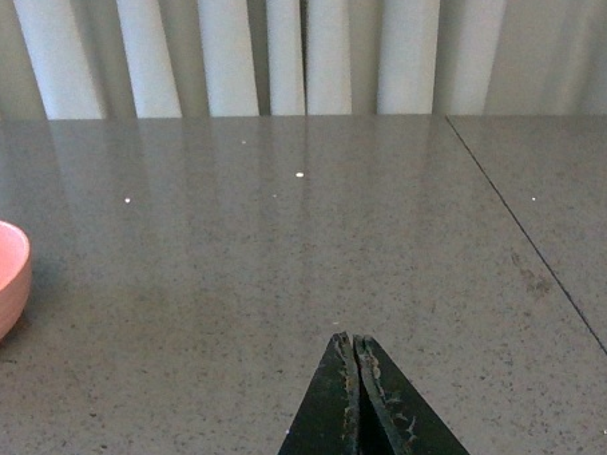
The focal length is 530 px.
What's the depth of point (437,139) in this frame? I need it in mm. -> Estimated at 648mm.
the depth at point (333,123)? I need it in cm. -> About 69.0cm.
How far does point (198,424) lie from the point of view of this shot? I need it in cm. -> Approximately 29.4cm.
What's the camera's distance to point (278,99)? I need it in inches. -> 28.3in from the camera.
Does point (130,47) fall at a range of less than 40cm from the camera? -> no
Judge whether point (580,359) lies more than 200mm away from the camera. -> yes
